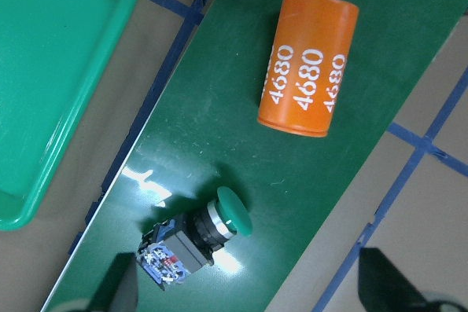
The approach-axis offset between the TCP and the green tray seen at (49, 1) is 162 millimetres.
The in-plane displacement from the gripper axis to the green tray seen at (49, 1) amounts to 153 millimetres to the left and 146 millimetres up.
